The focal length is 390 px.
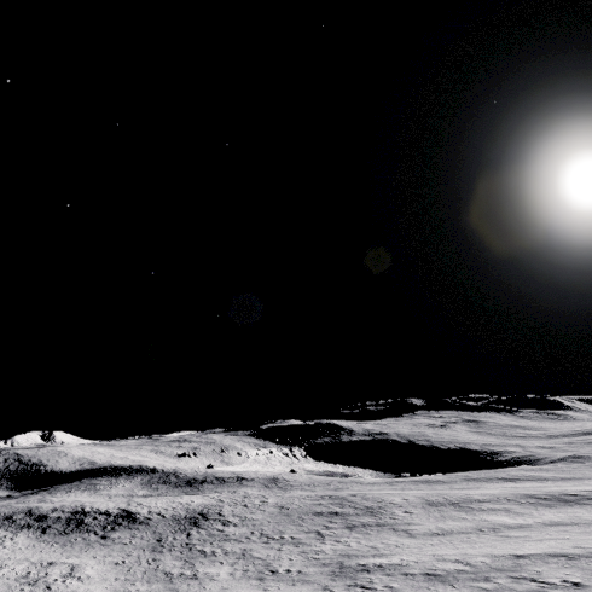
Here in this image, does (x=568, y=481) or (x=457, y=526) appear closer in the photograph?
(x=457, y=526)

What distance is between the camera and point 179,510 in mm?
49188

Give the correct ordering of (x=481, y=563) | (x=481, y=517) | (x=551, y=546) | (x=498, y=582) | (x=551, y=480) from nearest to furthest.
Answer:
(x=498, y=582), (x=481, y=563), (x=551, y=546), (x=481, y=517), (x=551, y=480)

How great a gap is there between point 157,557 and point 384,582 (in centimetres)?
2135

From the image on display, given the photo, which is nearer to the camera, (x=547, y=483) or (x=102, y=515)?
(x=102, y=515)

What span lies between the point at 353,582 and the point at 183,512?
34.4m

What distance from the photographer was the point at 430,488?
73445 millimetres

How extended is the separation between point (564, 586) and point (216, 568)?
22042 mm

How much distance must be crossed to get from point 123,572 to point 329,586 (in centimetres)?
1767

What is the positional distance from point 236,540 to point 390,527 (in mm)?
14015

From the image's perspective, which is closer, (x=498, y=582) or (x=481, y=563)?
(x=498, y=582)

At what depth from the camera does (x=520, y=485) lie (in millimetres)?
69024

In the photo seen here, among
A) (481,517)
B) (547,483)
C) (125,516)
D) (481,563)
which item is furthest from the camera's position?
(547,483)

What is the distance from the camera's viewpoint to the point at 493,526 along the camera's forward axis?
32526 mm

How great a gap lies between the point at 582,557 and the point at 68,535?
148ft

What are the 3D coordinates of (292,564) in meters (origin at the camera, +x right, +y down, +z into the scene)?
(-0.02, 18.09, 26.44)

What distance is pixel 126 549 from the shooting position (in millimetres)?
35661

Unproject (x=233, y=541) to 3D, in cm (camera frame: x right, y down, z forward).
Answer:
(-523, 2188, 3526)

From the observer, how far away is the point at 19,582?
91.9ft

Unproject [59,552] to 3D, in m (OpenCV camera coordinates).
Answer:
(-20.31, 22.57, 35.99)

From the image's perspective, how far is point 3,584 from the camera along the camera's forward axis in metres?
27.8

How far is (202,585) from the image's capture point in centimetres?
2423

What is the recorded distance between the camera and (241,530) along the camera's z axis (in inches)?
1539
